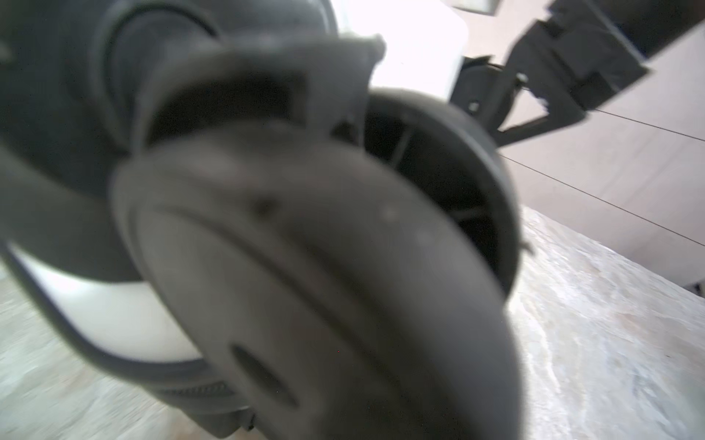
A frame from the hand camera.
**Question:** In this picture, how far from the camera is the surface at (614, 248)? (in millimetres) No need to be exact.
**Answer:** ~482 millimeters.

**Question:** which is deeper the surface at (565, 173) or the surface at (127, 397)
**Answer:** The surface at (565, 173).

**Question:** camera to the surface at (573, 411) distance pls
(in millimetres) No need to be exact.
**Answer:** ~202 millimeters.

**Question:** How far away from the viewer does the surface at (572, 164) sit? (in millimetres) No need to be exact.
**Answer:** ~502 millimeters.

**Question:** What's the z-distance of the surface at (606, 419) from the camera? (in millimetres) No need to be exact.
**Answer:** ~202 millimeters.

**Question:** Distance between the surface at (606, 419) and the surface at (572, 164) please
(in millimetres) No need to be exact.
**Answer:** ~478 millimeters.

